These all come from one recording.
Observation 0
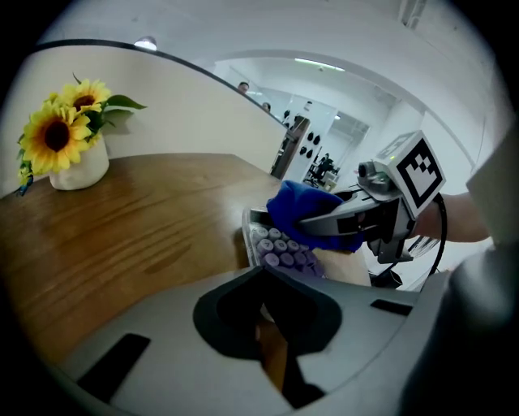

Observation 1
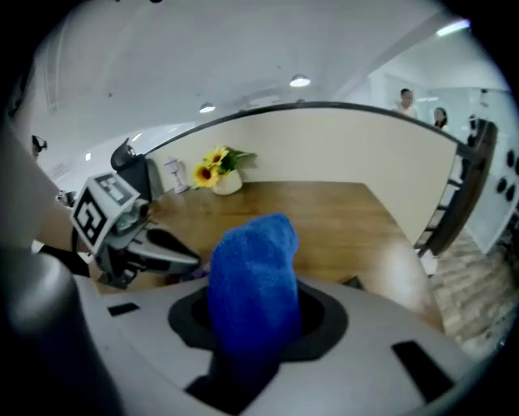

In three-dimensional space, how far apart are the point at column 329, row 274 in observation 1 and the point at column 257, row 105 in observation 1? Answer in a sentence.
The straight-line distance between the point at column 329, row 274 in observation 1 and the point at column 257, row 105 in observation 1 is 6.582 metres.
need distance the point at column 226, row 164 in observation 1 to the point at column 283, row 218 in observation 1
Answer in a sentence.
The estimated distance from the point at column 283, row 218 in observation 1 to the point at column 226, row 164 in observation 1 is 0.380 metres.
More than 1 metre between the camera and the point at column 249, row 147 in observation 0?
no
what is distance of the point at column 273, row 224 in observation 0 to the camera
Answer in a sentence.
The depth at the point at column 273, row 224 in observation 0 is 0.181 metres.
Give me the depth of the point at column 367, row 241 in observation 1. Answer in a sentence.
The point at column 367, row 241 in observation 1 sits 0.191 metres from the camera.
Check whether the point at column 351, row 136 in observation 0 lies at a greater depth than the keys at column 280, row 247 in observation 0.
yes
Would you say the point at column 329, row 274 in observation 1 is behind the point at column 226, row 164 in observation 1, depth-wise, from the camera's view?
no
